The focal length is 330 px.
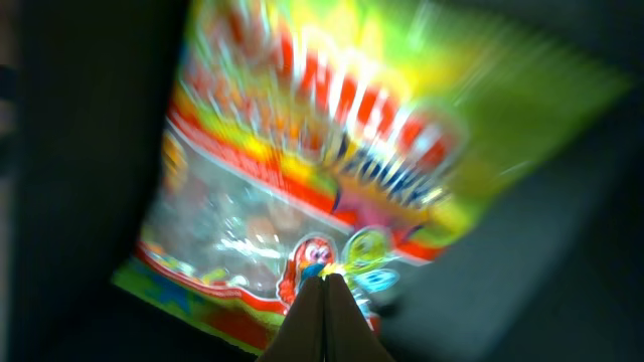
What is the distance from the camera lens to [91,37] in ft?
0.366

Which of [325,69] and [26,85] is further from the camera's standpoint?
[325,69]

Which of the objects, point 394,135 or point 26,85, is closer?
point 26,85

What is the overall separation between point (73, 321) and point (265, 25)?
176 mm

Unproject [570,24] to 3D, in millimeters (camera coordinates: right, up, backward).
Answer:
(92, 57, -119)

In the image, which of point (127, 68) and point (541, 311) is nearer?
point (127, 68)

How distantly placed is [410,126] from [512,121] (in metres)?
0.041

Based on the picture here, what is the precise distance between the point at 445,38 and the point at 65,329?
22.4 cm

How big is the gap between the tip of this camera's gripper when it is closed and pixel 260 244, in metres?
0.072

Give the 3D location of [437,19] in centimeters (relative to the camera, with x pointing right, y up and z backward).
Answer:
(4.4, 6.0, -12.1)

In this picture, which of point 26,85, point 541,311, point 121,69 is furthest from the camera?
point 541,311

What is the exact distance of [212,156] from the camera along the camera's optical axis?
0.156 m

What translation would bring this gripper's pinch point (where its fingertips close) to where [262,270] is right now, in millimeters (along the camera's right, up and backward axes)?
(-28, -11, -69)

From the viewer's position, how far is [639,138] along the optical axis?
0.414 ft

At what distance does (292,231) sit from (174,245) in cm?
6.9

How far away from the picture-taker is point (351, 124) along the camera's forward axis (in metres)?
0.137

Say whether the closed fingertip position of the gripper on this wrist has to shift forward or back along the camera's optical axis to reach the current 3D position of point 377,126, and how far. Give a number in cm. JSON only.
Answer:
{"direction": "forward", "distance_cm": 4.1}

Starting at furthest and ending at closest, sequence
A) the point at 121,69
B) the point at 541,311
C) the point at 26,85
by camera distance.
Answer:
the point at 541,311 → the point at 121,69 → the point at 26,85

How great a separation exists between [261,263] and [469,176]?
0.347 ft

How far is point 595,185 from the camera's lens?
0.134 meters

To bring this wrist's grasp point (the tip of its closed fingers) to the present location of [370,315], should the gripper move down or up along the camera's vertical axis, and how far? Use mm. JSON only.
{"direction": "down", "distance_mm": 37}

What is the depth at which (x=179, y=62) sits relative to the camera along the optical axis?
5.79 inches

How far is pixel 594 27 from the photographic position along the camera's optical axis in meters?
0.118

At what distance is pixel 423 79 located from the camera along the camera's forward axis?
0.128 m

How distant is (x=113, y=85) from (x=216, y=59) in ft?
0.137

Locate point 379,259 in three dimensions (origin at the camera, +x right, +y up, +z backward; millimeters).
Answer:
(28, -38, -153)

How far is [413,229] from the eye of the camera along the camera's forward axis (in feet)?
0.489
